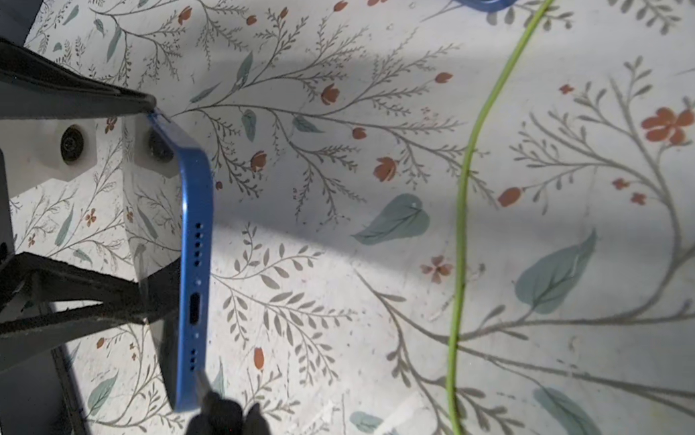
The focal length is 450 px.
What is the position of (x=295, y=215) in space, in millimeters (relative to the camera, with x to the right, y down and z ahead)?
(-29, -1, 236)

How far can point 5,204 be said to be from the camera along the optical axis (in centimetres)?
15.5

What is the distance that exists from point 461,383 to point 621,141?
9.8 centimetres

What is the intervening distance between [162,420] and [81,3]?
44.0cm

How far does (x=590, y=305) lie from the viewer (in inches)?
6.95

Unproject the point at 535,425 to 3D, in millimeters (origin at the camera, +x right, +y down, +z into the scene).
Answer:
(58, 62, 173)

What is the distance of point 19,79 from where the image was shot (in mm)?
110

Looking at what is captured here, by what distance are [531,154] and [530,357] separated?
0.233 ft

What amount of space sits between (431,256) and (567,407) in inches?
2.46

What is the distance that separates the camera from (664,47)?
0.626ft

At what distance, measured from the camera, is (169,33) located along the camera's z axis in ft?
1.122

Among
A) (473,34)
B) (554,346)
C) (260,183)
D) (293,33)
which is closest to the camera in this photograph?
(554,346)

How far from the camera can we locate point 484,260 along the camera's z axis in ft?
0.636

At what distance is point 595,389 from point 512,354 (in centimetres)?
2.3

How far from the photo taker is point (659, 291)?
0.171m

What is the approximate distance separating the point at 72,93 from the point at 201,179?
5.8 centimetres

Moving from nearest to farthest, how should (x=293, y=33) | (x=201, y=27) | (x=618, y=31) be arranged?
(x=618, y=31) < (x=293, y=33) < (x=201, y=27)

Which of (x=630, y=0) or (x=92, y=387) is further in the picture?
(x=92, y=387)

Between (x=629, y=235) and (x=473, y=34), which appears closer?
(x=629, y=235)

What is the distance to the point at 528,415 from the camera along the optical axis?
174 millimetres

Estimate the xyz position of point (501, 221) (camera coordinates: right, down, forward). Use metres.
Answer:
(0.056, 0.001, 0.195)

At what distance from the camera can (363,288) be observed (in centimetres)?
21.0
